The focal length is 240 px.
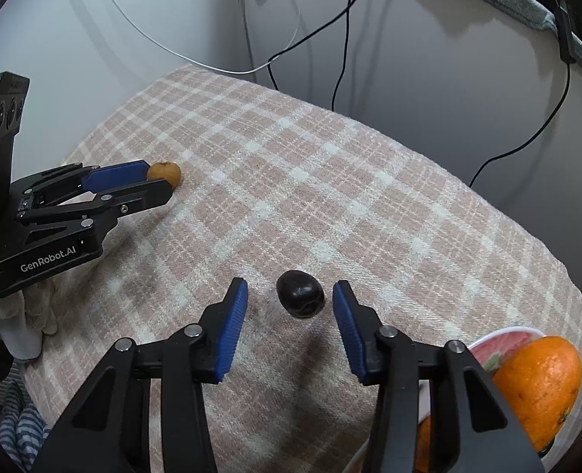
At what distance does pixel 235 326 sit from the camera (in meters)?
0.091

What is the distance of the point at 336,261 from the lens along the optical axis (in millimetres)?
140

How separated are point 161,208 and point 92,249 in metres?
0.081

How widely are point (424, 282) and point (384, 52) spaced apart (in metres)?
0.297

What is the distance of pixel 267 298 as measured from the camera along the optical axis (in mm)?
133

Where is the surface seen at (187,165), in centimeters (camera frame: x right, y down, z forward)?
(-8.6, -5.9, 18.0)

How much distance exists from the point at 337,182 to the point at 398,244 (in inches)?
2.38

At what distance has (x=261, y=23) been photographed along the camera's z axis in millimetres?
299

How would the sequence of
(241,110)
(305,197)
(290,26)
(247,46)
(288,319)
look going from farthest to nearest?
(247,46), (290,26), (241,110), (305,197), (288,319)

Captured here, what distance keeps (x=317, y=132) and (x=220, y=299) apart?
150 millimetres

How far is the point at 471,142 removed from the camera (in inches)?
9.59

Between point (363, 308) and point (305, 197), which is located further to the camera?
point (305, 197)

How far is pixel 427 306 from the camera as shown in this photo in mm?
124

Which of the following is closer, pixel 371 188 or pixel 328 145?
pixel 371 188

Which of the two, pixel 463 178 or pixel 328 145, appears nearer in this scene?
pixel 328 145

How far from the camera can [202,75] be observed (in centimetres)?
25.4

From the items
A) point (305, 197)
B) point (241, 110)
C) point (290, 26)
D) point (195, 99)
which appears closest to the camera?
point (305, 197)

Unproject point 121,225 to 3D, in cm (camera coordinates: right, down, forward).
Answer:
(-13.7, -0.7, 15.9)

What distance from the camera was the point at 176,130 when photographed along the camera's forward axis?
8.02 inches

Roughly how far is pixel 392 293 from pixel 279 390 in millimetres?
85

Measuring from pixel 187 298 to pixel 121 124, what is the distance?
0.253 meters

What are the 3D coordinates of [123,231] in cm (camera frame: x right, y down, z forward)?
(-13.3, -0.3, 15.7)

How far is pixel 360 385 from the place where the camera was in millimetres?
109
